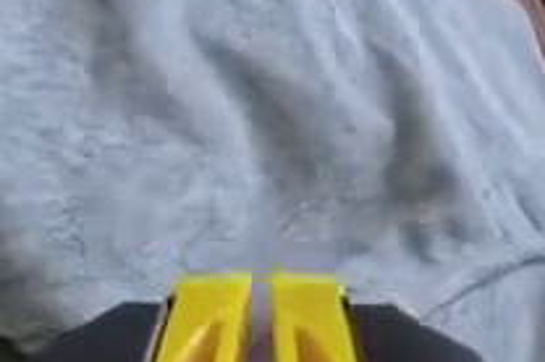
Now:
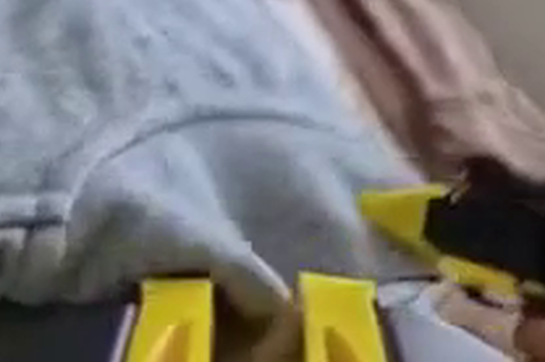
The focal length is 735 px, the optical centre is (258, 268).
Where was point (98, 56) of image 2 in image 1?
[416, 105]
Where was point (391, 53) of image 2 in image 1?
out of view
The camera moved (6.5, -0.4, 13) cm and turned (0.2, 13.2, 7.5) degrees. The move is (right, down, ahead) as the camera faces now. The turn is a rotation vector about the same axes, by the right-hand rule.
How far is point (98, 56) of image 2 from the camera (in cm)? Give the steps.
In image 1: (416, 105)
Lens distortion: too large to triangulate
Depth by eye: about 38.6 cm
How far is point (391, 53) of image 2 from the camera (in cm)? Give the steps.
In image 1: out of view, so can't triangulate
Depth by eye: about 111.6 cm
